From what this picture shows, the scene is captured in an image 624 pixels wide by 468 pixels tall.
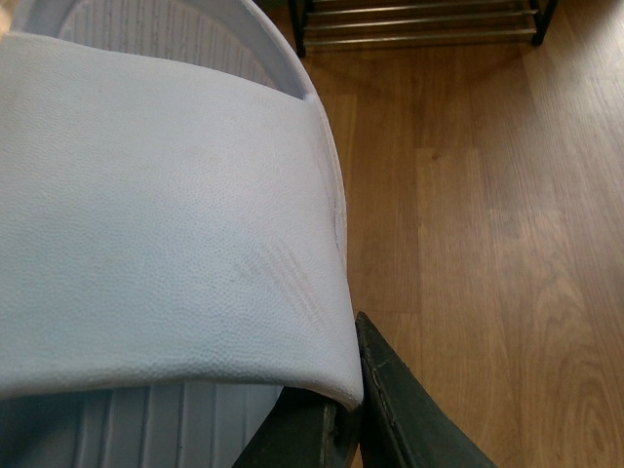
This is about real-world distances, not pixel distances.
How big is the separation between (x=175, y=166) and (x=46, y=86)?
0.034 metres

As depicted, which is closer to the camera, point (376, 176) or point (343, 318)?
point (343, 318)

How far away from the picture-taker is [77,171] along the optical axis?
65 mm

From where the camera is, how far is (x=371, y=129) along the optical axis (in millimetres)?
682

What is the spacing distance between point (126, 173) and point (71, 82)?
2.9 cm

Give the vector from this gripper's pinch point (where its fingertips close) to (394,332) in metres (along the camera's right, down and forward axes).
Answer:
(0.099, 0.101, 0.406)

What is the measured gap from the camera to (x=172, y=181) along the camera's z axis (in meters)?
0.066

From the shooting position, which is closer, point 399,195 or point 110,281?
point 110,281

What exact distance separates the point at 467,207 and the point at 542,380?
0.831 ft

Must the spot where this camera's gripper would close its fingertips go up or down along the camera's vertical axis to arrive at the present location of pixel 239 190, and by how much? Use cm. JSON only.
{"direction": "up", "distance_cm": 3.1}

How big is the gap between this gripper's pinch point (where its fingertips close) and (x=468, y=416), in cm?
43.2

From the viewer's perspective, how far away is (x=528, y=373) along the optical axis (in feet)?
1.525

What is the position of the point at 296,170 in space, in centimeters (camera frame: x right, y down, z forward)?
(-0.3, -1.5, 8.3)

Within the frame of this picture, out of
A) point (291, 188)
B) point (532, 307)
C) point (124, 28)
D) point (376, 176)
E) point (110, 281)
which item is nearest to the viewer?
point (110, 281)

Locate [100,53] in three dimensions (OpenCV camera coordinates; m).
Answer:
(-0.046, -0.041, 0.084)

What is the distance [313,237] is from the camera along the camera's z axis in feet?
0.251

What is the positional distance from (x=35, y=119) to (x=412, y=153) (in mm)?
625

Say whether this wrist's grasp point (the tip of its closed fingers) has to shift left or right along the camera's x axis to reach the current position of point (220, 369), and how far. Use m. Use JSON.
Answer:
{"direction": "left", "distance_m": 0.021}

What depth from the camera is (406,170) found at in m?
0.629

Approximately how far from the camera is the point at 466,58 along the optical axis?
2.469ft

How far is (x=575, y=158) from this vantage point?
600 mm

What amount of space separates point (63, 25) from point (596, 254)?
2.043 feet

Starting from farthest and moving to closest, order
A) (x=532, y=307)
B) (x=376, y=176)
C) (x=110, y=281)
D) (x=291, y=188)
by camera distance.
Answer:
(x=376, y=176) > (x=532, y=307) > (x=291, y=188) > (x=110, y=281)

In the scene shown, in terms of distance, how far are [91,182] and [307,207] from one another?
3.9cm

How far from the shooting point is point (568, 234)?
542 millimetres

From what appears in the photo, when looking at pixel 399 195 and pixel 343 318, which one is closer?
pixel 343 318

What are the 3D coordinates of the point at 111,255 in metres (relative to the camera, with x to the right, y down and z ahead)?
(-0.031, 0.003, 0.059)
